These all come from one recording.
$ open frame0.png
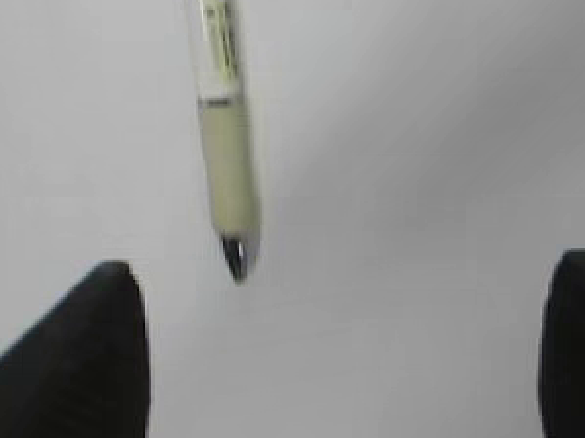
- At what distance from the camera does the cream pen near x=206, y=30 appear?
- That's 241 mm.
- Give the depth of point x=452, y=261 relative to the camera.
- 270 mm or so.
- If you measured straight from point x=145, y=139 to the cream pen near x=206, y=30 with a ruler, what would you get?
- About 37 mm apart.
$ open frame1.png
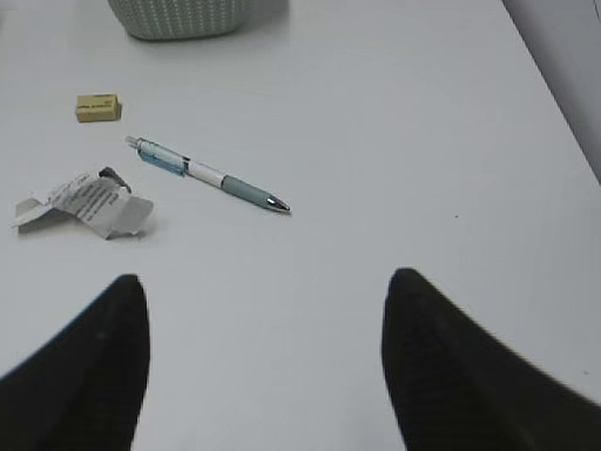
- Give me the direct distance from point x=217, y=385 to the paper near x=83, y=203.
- I'd say 153 mm.
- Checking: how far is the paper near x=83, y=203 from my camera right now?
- It's roughly 388 mm from the lens.
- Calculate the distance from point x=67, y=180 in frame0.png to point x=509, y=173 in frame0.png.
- It comes to 121 mm.
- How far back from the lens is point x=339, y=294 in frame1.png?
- That's 384 mm.
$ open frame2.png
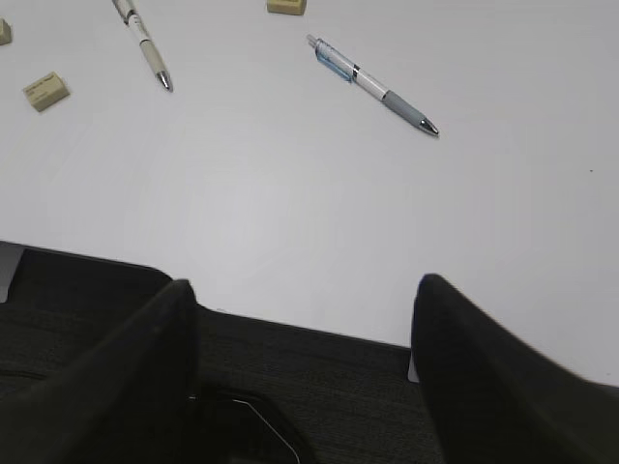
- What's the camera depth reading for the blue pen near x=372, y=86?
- About 405 mm.
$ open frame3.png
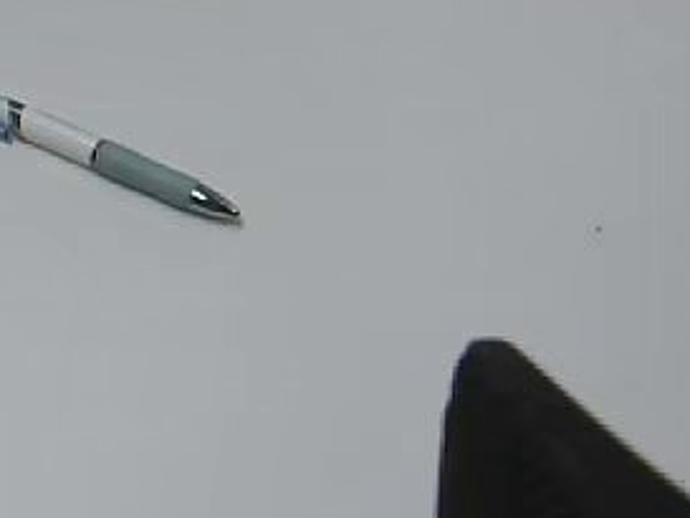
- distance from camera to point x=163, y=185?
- It's roughly 415 mm from the lens.
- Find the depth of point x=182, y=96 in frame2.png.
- I'd estimate 420 mm.
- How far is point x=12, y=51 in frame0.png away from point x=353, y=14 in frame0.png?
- Just about 89 mm.
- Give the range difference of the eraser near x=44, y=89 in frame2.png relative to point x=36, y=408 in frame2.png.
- The eraser near x=44, y=89 in frame2.png is 350 mm farther back.
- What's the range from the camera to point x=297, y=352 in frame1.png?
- Roughly 360 mm from the viewpoint.
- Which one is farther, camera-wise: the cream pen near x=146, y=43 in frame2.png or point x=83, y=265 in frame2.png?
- My answer is point x=83, y=265 in frame2.png.
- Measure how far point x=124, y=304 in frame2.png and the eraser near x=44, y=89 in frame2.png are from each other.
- That's roughly 799 mm.
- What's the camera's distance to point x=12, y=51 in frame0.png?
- It's about 253 mm away.
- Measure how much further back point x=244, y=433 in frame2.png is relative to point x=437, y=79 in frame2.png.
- Looks like 534 mm.
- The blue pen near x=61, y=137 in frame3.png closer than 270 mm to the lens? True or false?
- False
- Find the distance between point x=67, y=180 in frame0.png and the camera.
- Roughly 266 mm from the viewpoint.
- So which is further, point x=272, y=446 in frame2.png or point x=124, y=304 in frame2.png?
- Point x=124, y=304 in frame2.png, I'd say.
